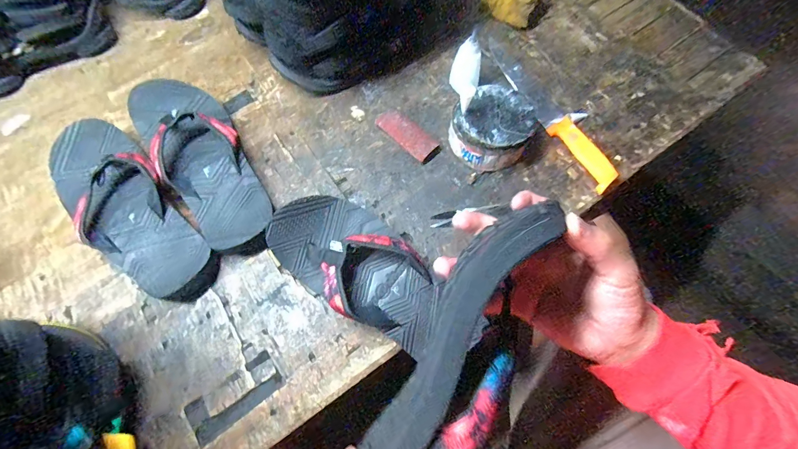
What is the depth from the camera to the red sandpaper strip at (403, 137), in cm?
49.0
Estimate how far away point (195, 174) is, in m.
0.430
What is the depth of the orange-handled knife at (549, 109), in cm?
50.5
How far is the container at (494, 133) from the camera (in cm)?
46.1
